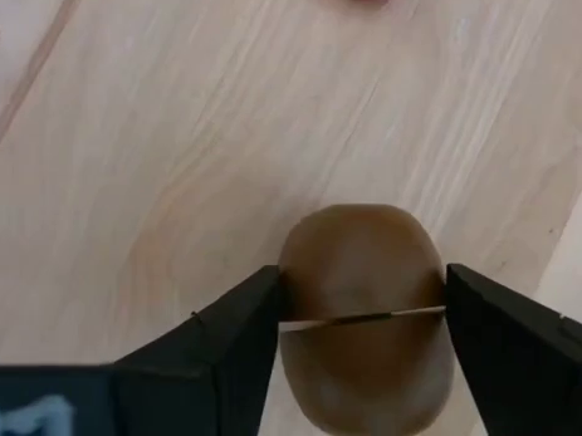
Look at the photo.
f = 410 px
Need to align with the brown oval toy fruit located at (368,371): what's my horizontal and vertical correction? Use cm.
0.0 centimeters to the right; 1.0 centimeters down
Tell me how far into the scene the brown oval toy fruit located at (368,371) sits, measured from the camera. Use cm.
9.1 centimeters
